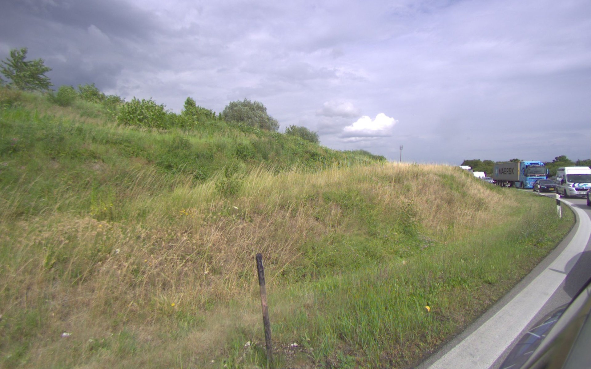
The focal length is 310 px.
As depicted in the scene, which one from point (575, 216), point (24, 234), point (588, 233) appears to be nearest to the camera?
point (24, 234)

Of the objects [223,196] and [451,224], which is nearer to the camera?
[223,196]

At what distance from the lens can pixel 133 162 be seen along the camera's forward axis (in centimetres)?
1077

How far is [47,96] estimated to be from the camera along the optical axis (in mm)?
16660

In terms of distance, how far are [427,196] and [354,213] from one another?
20.0ft

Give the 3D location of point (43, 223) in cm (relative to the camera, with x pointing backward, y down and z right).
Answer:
(-538, 71, -438)

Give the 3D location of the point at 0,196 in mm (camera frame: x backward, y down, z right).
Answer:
(-7070, 343, -6739)

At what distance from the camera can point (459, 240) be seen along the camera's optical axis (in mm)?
9243

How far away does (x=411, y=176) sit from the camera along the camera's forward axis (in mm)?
15838

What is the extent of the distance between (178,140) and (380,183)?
29.0 feet

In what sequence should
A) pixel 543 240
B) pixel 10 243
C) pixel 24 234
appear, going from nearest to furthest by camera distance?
1. pixel 10 243
2. pixel 24 234
3. pixel 543 240

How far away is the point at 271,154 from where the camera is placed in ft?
60.8

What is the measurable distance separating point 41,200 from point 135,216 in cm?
315

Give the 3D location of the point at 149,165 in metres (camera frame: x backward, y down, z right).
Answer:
(-11.08, -0.53, -5.16)

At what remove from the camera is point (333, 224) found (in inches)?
312

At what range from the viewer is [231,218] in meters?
5.92

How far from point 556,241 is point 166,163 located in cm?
1225

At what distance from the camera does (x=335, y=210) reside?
8.56 meters

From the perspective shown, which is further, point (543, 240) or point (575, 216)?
point (575, 216)

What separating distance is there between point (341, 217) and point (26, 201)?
7353 millimetres

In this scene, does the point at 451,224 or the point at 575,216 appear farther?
the point at 575,216

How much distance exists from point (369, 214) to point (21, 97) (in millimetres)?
18073

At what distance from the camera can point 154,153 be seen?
39.3ft
